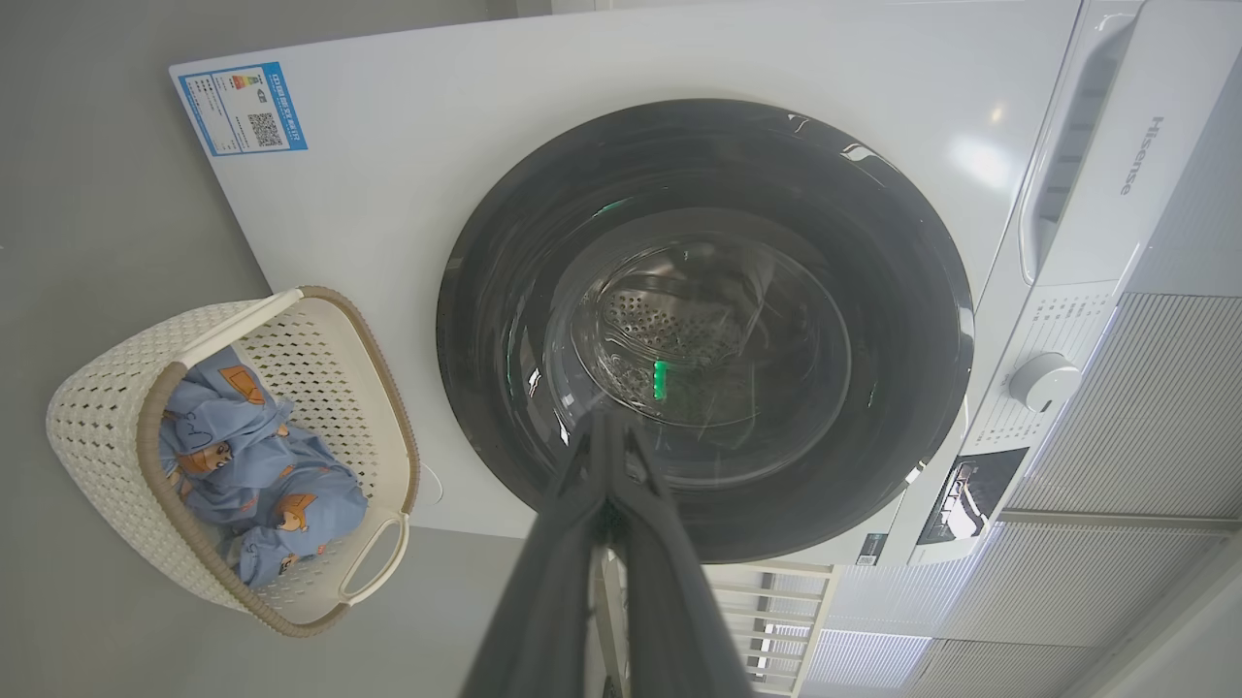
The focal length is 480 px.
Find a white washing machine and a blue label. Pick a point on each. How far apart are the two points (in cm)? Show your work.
White washing machine: pixel (757, 221), depth ~ 37.2 cm
Blue label: pixel (239, 98), depth ~ 37.2 cm
Offset in the image plane ~ 42.7 cm
Depth offset = 37.2 - 37.2 = 0.0 cm
Distance = sqrt(offset in the image plane**2 + depth offset**2) = sqrt(42.7**2 + 0.0**2) = 42.7 cm
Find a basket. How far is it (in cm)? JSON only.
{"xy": [299, 337], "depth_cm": 46.4}
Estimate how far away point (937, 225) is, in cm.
33.1
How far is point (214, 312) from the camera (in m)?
0.362
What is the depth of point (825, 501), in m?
0.478
